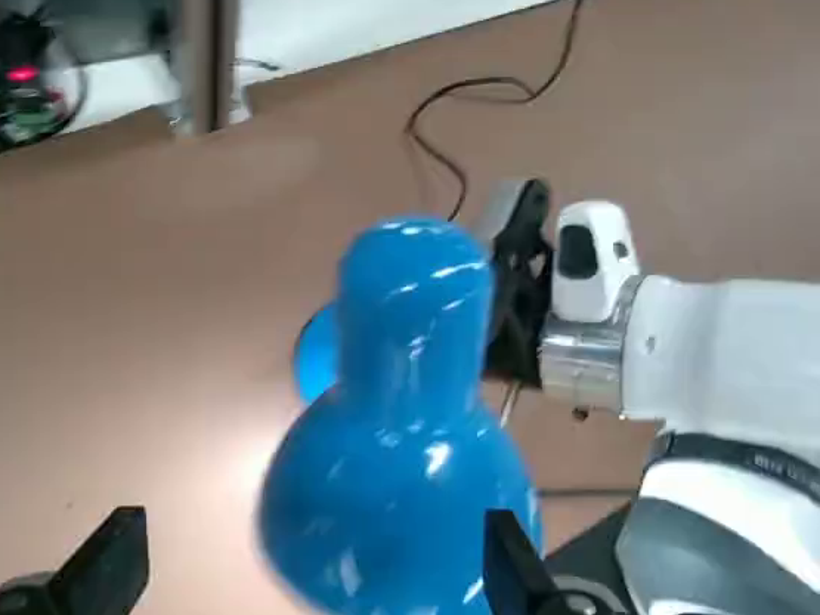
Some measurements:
The left/right gap between the gripper fingers and the lampshade at 392,469 measures 2.2 cm to the right.
Projected onto the approach axis, the distance from the fingertips to the lampshade at 392,469 comes to 3.2 cm.
